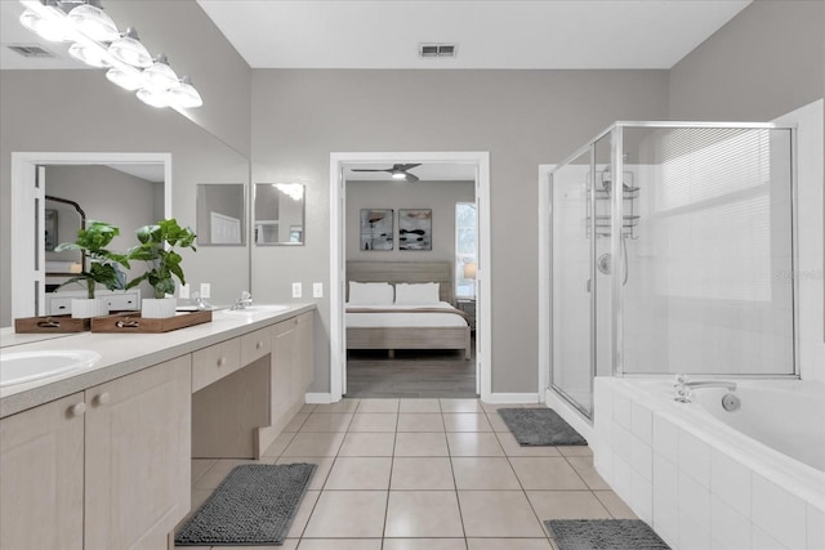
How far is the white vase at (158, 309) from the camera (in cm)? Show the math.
Edges: (140, 308), (176, 308)
Physical size: about 14.6 cm
Apparent size = 176 - 140 = 36 px
Focal length: about 430 px
Distance from the camera = focal length * physical size / apparent size = 430 * 14.6 / 36 = 174.4 cm
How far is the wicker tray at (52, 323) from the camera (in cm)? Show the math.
Edges: (14, 324), (90, 324)
Physical size: about 27.0 cm
Apparent size = 90 - 14 = 76 px
Distance from the camera = focal length * physical size / apparent size = 430 * 27.0 / 76 = 152.8 cm
